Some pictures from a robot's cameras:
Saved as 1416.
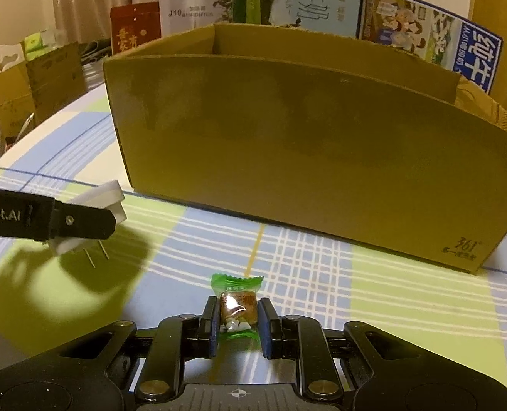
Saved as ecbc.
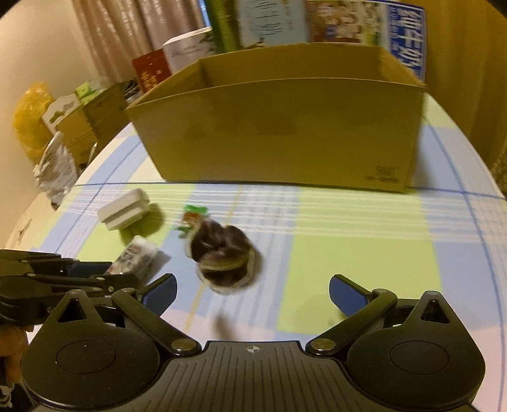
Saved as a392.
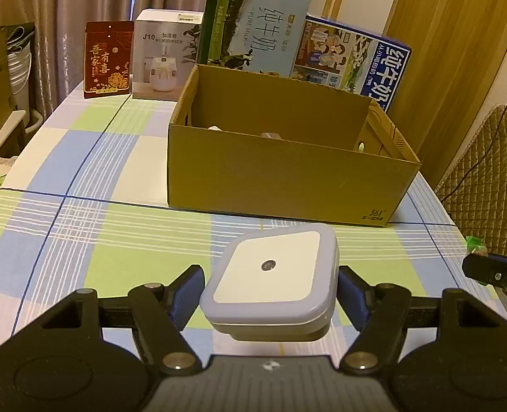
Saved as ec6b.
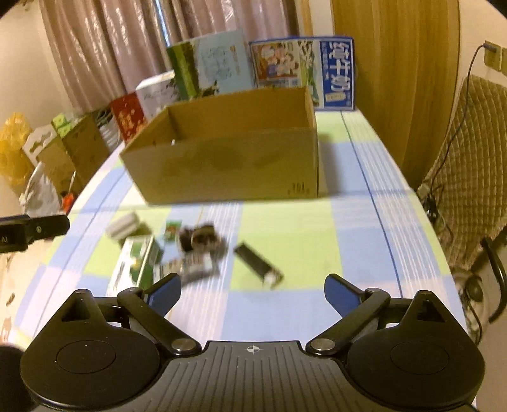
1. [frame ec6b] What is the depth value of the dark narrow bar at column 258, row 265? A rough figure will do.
The dark narrow bar at column 258, row 265 sits 31 cm from the camera.
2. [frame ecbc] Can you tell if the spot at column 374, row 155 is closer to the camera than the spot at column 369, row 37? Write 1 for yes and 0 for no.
1
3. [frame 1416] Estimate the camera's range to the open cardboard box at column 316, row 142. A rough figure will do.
The open cardboard box at column 316, row 142 is at a depth of 18 cm.
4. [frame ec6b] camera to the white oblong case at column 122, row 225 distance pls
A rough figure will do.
The camera's distance to the white oblong case at column 122, row 225 comes out to 35 cm.
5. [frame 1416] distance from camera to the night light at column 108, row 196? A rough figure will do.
From the lens, the night light at column 108, row 196 is about 17 cm away.
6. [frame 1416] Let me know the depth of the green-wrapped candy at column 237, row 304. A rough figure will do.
Along the camera's viewing axis, the green-wrapped candy at column 237, row 304 is 12 cm out.
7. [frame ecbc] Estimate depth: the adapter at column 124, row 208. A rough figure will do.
The adapter at column 124, row 208 lies at roughly 25 cm from the camera.
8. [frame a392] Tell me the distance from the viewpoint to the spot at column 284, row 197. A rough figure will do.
The range from the camera to the spot at column 284, row 197 is 42 cm.
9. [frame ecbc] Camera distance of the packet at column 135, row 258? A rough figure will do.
Relative to the camera, the packet at column 135, row 258 sits at a depth of 21 cm.
